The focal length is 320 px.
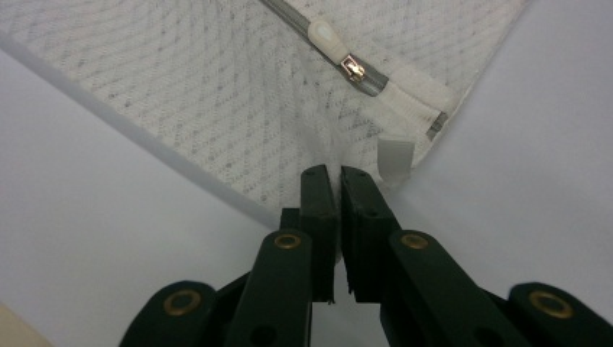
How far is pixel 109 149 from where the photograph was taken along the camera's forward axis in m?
0.126

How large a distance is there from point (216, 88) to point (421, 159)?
0.284 feet

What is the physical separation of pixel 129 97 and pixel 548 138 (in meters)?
0.175

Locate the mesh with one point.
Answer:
[217,94]

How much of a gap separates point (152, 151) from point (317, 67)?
0.074 m

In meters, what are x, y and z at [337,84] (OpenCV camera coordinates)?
(0.013, -0.036, 0.126)

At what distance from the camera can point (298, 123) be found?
0.388 ft

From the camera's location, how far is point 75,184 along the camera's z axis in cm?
12.3

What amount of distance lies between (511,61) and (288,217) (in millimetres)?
131

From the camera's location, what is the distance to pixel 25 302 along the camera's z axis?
11.3 centimetres

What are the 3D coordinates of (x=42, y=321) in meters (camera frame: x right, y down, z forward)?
(-0.095, 0.054, 0.113)

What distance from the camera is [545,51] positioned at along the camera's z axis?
145mm

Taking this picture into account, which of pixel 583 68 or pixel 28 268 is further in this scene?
pixel 583 68

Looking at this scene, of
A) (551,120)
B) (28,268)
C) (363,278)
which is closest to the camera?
(363,278)

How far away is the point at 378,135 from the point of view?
0.120 meters

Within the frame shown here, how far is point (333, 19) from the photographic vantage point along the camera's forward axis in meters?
0.133

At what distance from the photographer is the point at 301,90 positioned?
11.9 centimetres

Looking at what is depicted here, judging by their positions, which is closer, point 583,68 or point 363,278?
point 363,278
